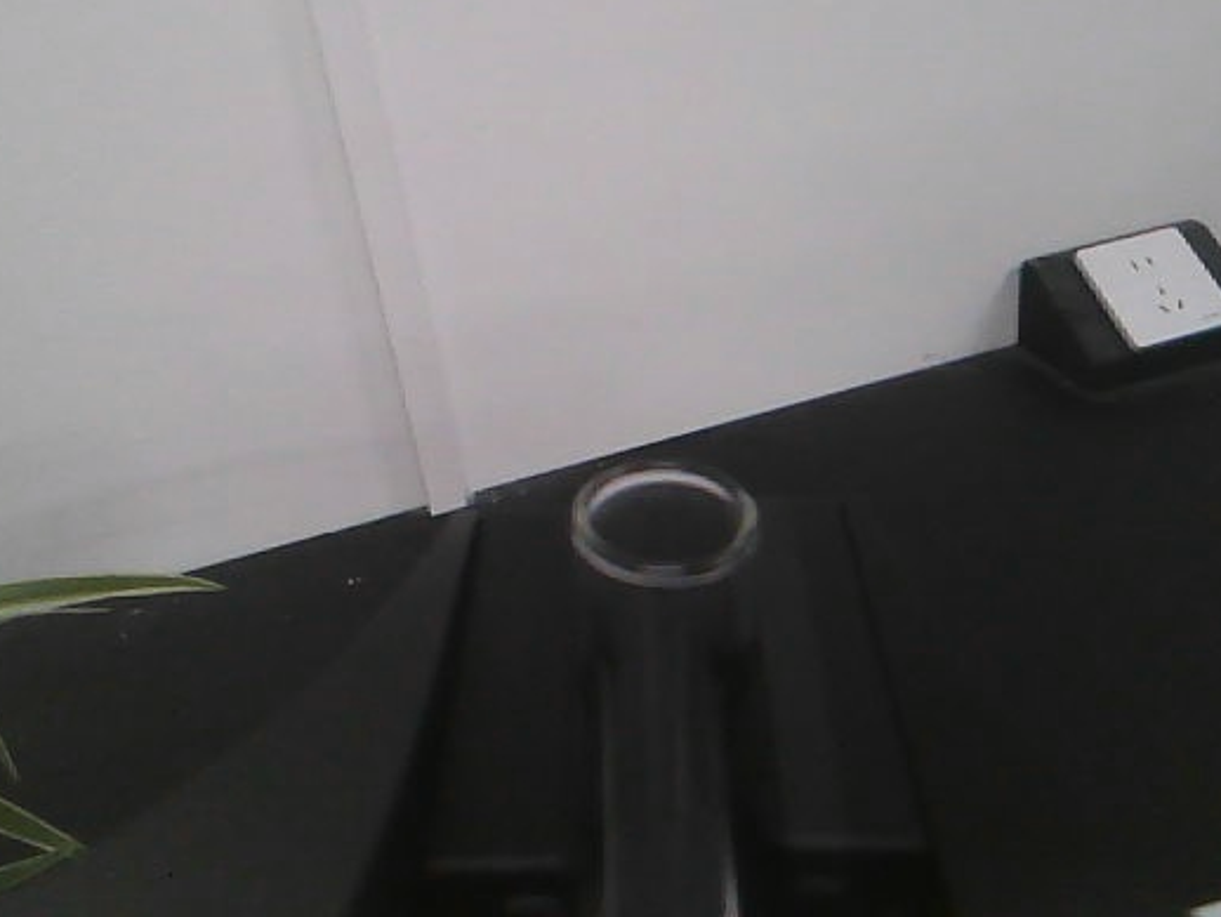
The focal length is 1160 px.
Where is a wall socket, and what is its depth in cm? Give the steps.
Location: (1156, 286)
Edge pixels: (1124, 238), (1186, 335)
Size in pixels = sqrt((1186 - 1124)**2 + (335 - 238)**2) = 115 px
Actual size ~ 8.5 cm
Depth = focal length * actual size / size in pixels = 1160 * 8.5 / 115 = 85.7 cm
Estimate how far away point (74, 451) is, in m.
0.677
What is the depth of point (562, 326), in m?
0.752
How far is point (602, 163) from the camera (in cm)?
71.7
